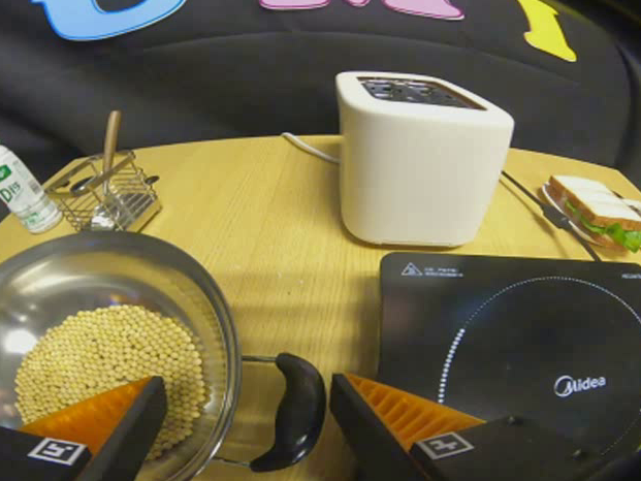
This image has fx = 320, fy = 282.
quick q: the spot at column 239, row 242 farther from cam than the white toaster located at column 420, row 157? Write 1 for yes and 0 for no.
1
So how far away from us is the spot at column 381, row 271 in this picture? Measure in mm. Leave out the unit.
223
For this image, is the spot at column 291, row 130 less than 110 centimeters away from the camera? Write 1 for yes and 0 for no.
1
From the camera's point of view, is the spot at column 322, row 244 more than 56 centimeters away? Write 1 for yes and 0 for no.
0
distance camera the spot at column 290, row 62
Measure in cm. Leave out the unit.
53.1
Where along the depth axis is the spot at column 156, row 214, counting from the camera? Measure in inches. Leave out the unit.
15.3
